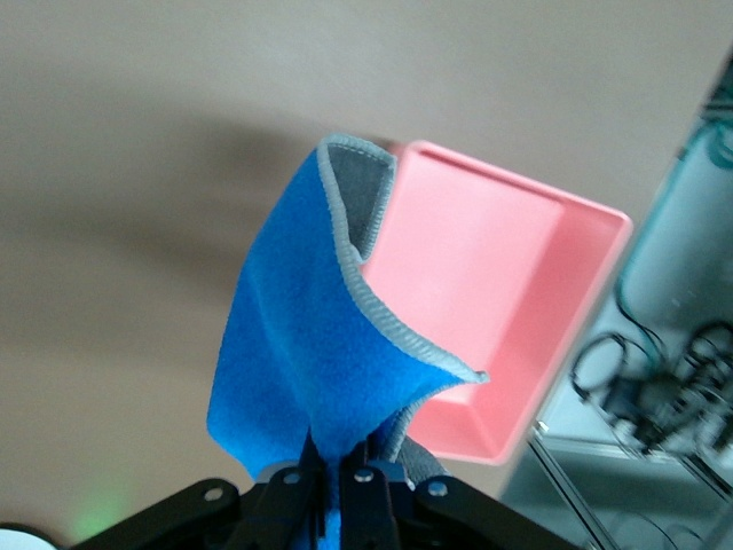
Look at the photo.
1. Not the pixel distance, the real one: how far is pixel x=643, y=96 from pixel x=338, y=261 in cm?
50.1 cm
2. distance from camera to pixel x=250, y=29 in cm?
40.3 cm
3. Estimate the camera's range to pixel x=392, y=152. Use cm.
46.5 cm
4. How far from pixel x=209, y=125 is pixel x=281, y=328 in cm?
34.1 cm
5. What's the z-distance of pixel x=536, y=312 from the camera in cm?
53.8 cm
